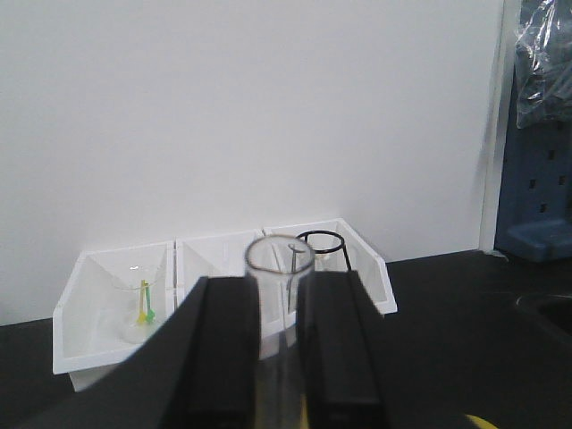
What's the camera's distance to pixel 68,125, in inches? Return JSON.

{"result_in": 26.9}

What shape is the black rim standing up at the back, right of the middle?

Round, like a ring

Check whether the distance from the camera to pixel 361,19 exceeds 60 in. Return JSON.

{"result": false}

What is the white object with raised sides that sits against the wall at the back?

A divided tray

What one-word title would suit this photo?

Workbench

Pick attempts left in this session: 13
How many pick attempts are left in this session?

13 pick attempts

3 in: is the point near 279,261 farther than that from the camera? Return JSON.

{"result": true}

